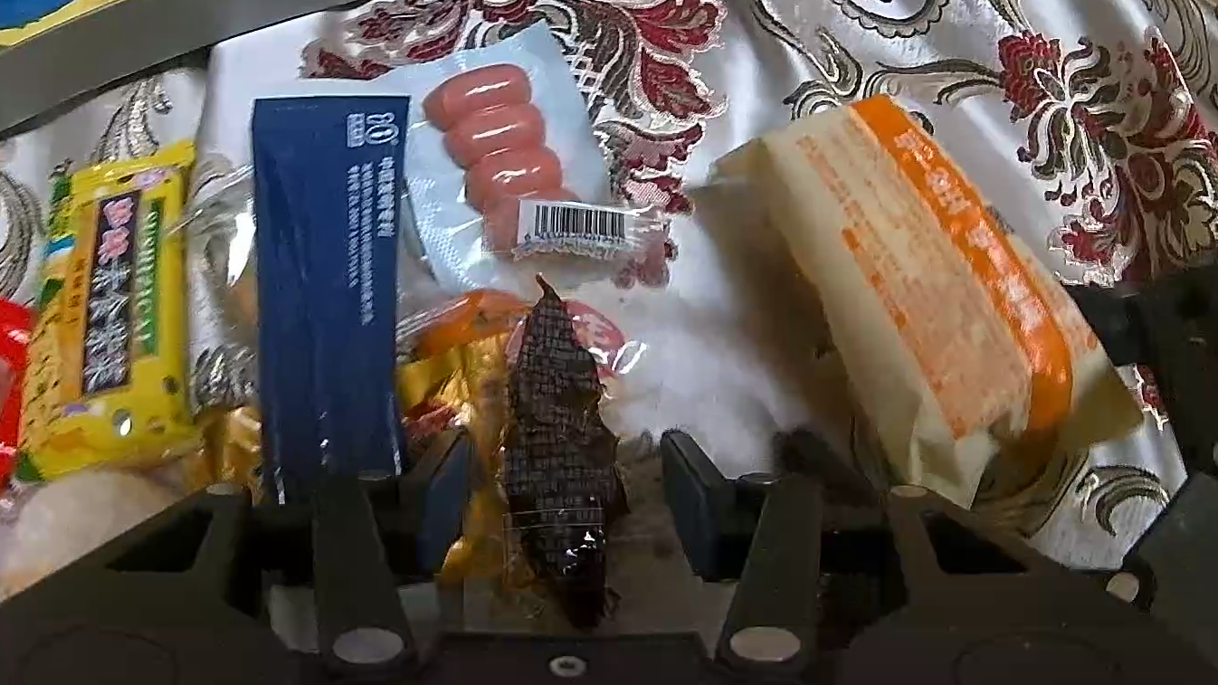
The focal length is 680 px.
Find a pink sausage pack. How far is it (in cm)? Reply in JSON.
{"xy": [507, 154], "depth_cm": 20.8}
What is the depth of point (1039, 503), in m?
0.143
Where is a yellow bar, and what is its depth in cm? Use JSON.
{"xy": [109, 299], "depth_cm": 15.7}
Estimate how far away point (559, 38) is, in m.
0.226
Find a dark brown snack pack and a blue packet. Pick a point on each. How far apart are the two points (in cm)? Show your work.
Dark brown snack pack: at (556, 416), depth ≈ 14.8 cm
Blue packet: at (326, 280), depth ≈ 15.2 cm
Difference in the image plane ≈ 6.2 cm
Depth difference = 15.2 - 14.8 = 0.4 cm
Distance = sqrt(difference in the image plane^2 + depth difference^2) = sqrt(6.2^2 + 0.4^2) = 6.2 cm
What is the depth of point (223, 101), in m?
0.203
